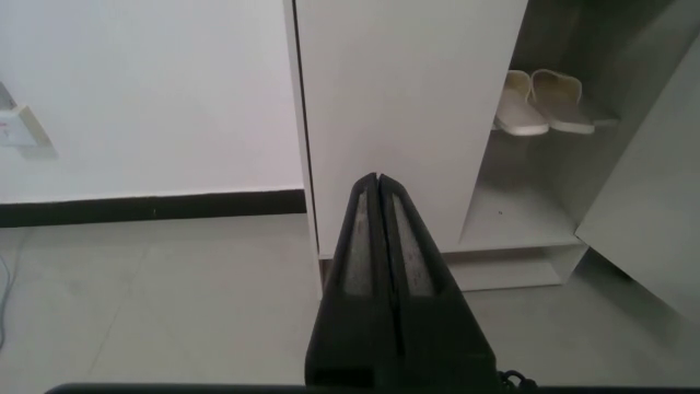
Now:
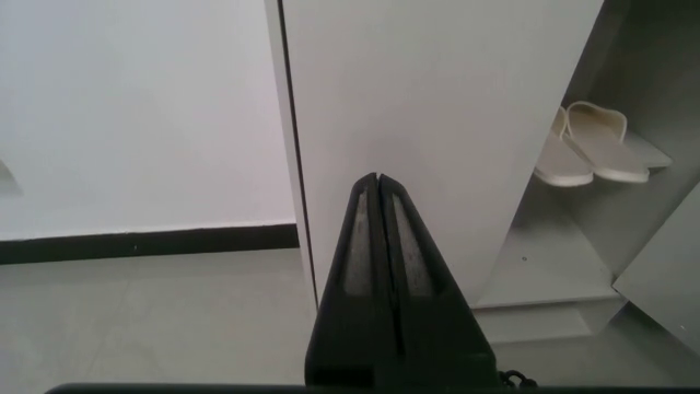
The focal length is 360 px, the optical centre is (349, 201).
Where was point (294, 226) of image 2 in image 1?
[298, 191]
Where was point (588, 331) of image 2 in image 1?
[558, 278]
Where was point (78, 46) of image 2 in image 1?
[116, 23]
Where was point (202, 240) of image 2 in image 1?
[215, 204]
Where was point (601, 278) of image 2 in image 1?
[564, 227]
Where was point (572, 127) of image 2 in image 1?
[536, 92]
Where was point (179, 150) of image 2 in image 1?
[198, 118]
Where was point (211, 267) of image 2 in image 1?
[223, 229]
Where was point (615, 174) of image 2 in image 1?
[566, 127]
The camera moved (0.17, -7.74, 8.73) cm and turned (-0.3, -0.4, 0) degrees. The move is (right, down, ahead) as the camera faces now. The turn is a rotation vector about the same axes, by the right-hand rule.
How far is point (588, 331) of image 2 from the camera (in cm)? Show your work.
Same point in image 1: (558, 278)
Lens distortion: small
With the camera's turn undone = (558, 278) rotated by (0.3, 0.4, 0) degrees = (561, 276)
Disparity in y = 276 - 331 = -55 px
Pixels from centre = 276 - 201 = 75 px
Depth = (focal length · move down - pixels from centre · move ahead) / disparity = (360 · (-7.74) - 75 · 8.73) / (-55) = (-2786.4 - 654.75) / (-55) = -3441.15 / (-55) = 62.6 cm
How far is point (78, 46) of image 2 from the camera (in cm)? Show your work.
Same point in image 1: (116, 23)
Lens distortion: small
With the camera's turn undone = (116, 23) rotated by (0.3, 0.4, 0) degrees = (119, 21)
Disparity in x = 119 - 78 = 41 px
Pixels from centre = 119 - 349 = -230 px
Depth = (focal length · move right - pixels from centre · move ahead) / disparity = (360 · 0.17 - (-230) · 8.73) / 41 = (61.2 - (-2007.9)) / 41 = 2069.1 / 41 = 50.5 cm
